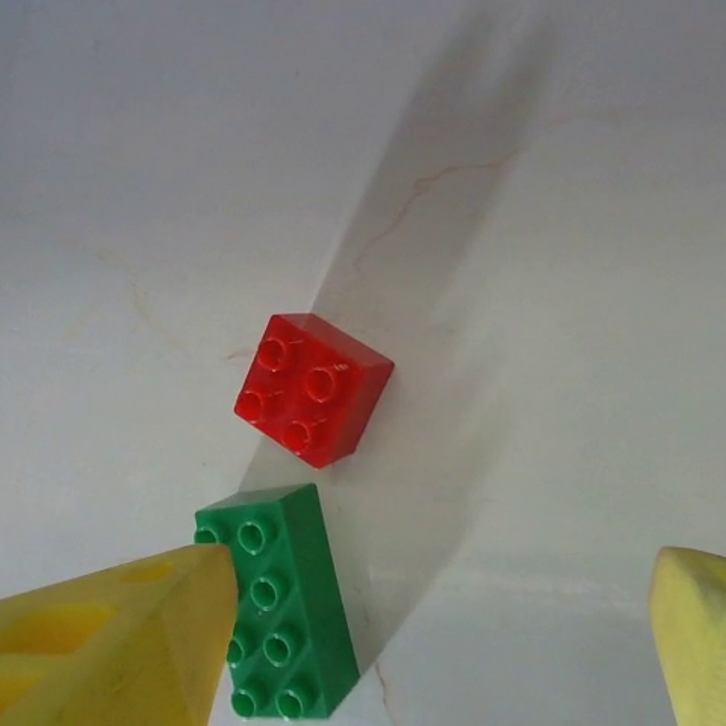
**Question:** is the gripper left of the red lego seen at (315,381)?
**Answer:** No.

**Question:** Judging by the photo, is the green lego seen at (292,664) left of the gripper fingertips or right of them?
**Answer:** left

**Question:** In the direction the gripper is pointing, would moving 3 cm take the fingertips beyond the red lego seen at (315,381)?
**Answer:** No.

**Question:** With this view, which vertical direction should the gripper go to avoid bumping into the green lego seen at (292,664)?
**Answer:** up

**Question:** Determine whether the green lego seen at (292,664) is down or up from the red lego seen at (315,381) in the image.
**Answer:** down

